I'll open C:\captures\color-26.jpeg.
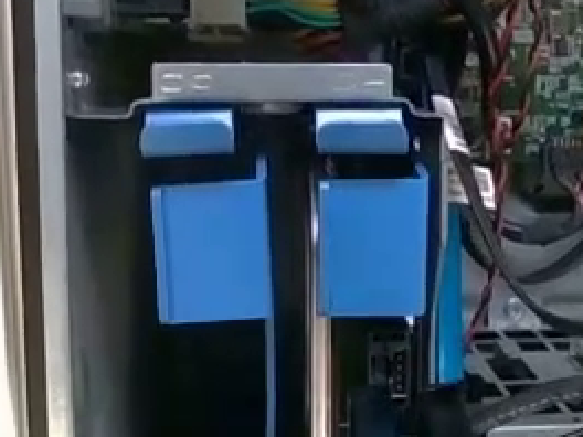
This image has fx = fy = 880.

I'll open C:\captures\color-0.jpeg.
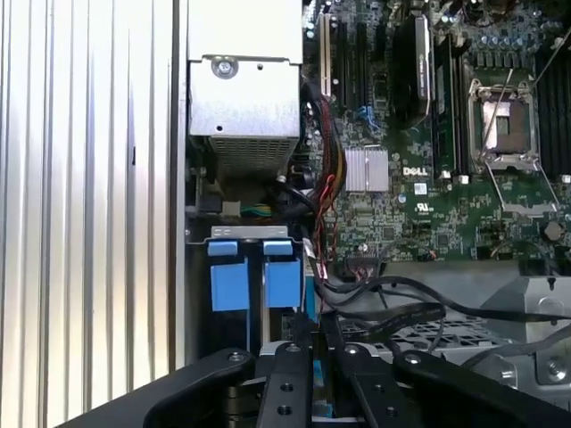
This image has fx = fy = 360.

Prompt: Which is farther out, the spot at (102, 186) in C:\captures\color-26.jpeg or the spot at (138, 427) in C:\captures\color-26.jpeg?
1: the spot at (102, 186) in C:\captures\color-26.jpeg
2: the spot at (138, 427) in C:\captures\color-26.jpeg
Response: 2: the spot at (138, 427) in C:\captures\color-26.jpeg

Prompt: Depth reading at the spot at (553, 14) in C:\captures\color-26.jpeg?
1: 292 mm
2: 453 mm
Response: 1: 292 mm

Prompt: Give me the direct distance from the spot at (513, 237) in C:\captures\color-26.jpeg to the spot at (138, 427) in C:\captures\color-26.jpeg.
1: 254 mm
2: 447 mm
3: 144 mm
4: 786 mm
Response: 3: 144 mm

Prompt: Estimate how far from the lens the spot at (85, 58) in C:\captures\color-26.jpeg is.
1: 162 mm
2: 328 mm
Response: 1: 162 mm

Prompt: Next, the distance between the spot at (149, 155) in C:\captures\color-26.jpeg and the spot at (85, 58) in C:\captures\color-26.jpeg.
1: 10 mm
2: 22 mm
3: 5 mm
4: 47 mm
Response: 2: 22 mm

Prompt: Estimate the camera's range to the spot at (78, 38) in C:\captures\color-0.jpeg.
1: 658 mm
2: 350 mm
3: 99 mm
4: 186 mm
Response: 2: 350 mm

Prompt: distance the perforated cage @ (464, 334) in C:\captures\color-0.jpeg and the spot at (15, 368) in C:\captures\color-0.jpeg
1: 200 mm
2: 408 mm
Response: 2: 408 mm

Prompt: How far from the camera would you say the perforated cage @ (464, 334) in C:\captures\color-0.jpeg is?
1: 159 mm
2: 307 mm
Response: 2: 307 mm

